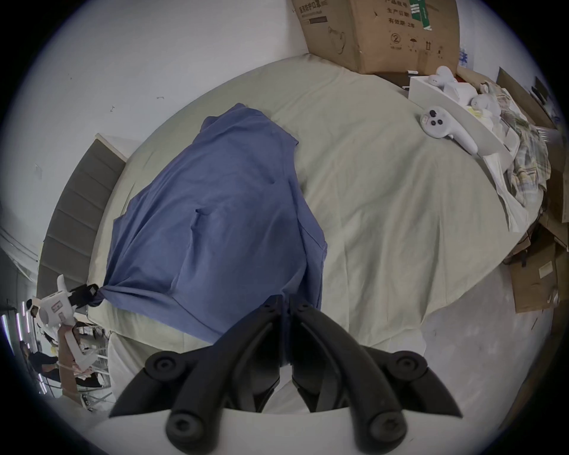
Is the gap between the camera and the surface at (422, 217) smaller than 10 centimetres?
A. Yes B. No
B. No

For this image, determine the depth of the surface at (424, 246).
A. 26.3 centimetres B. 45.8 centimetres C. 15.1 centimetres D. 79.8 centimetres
C. 15.1 centimetres

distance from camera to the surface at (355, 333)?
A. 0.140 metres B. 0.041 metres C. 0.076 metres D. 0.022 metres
A. 0.140 metres

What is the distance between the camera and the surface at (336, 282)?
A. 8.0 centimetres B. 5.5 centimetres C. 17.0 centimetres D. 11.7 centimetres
C. 17.0 centimetres

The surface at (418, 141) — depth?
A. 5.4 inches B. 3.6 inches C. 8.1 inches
C. 8.1 inches

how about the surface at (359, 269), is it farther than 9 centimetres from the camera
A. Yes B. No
A. Yes

